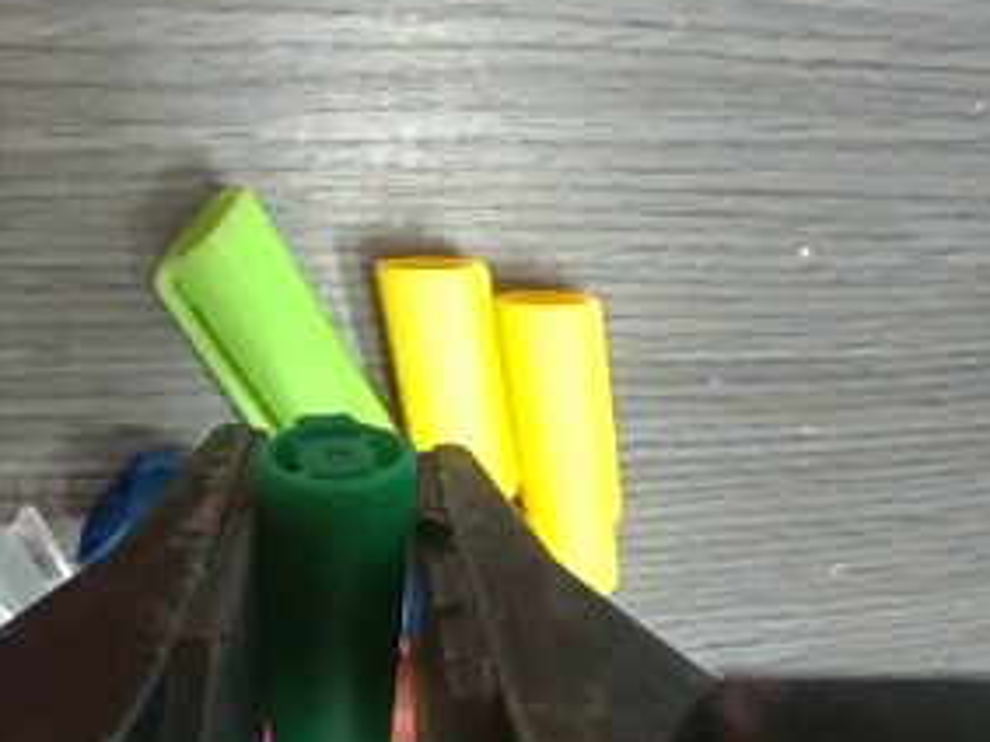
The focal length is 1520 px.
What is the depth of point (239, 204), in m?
0.16
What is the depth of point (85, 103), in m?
0.17
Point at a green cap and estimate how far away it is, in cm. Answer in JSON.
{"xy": [232, 285], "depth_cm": 16.5}
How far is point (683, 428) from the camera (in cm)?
20.3
